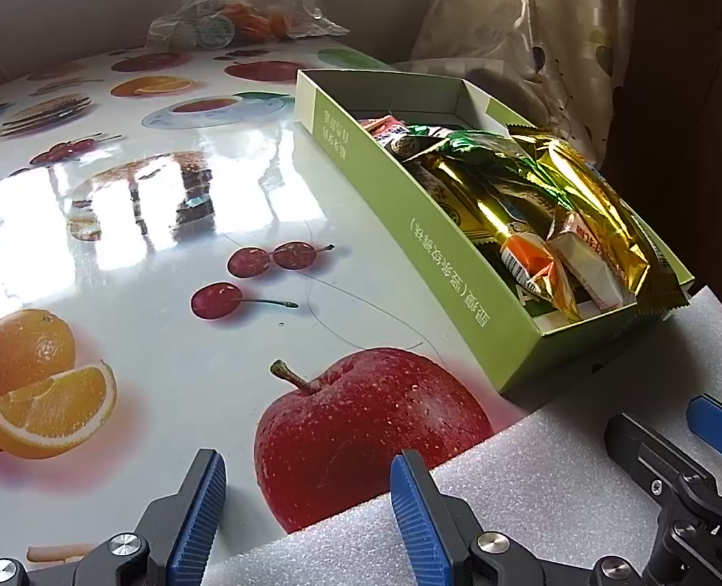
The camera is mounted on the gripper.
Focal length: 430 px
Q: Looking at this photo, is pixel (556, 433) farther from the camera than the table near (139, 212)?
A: nope
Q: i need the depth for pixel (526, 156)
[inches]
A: 8.5 inches
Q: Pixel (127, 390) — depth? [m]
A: 0.128 metres
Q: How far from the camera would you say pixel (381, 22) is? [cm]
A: 67.1 centimetres
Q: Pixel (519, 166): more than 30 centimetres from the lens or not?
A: nope
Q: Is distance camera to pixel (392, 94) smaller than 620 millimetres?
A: yep
